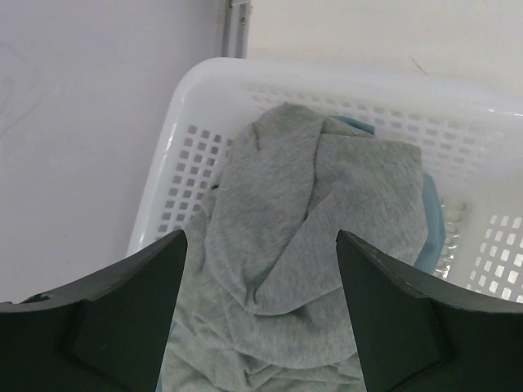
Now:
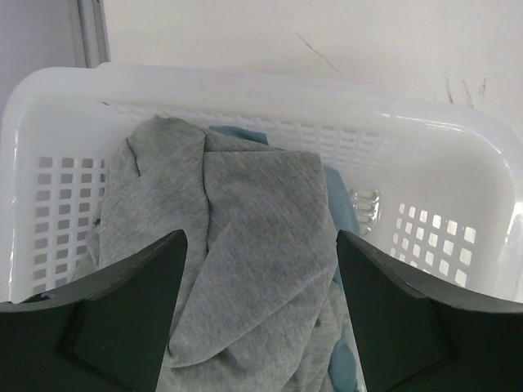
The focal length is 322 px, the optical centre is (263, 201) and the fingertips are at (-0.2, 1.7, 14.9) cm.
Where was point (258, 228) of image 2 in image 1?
[356, 198]
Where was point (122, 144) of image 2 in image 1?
[249, 127]
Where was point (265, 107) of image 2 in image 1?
[380, 97]
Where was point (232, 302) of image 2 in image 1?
[320, 262]
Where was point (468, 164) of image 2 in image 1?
out of view
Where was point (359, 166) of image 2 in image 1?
[454, 171]
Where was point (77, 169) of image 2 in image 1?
[210, 141]
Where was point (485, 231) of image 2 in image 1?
out of view
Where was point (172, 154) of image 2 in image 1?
[292, 133]
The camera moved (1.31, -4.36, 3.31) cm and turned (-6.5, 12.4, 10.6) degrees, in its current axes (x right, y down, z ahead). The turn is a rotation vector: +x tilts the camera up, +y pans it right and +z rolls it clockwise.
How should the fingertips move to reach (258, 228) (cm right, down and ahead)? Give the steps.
In image 1: (356, 198)
Lens distortion: small
With the camera's turn undone = (356, 198) rotated by (6.5, -12.4, -10.6) degrees = (279, 152)
Disparity in y = 152 - 228 = -76 px
Pixels from centre = 152 - 201 = -49 px
Depth = (focal length * move down - pixels from centre * move ahead) / disparity = (322 * (-4.36) - (-49) * 3.31) / (-76) = (-1403.92 - (-162.19)) / (-76) = -1241.73 / (-76) = 16.3 cm
Right of the camera = (x - centre x) * depth / focal length = (258 - 263) * 16.3 / 322 = -0.3 cm
Down from the camera = (y - centre y) * depth / focal length = (228 - 201) * 16.3 / 322 = 1.4 cm
From the fingertips = (right, down, depth) - fingertips = (-0.3, 1.4, 16.3) - (-0.2, 1.7, 14.9) = (-0.1, -0.3, 1.4) cm
Between the fingers? maybe
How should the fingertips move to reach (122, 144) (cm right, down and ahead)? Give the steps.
In image 1: (249, 127)
Lens distortion: small
With the camera's turn undone = (249, 127) rotated by (6.5, -12.4, -10.6) degrees = (158, 95)
Disparity in y = 95 - 144 = -49 px
Pixels from centre = 95 - 201 = -106 px
Depth = (focal length * move down - pixels from centre * move ahead) / disparity = (322 * (-4.36) - (-106) * 3.31) / (-49) = (-1403.92 - (-350.86)) / (-49) = -1053.06 / (-49) = 21.5 cm
Right of the camera = (x - centre x) * depth / focal length = (122 - 263) * 21.5 / 322 = -9.4 cm
Down from the camera = (y - centre y) * depth / focal length = (144 - 201) * 21.5 / 322 = -3.8 cm
From the fingertips = (right, down, depth) - fingertips = (-9.4, -3.8, 21.5) - (-0.2, 1.7, 14.9) = (-9.2, -5.5, 6.6) cm
Between the fingers? no
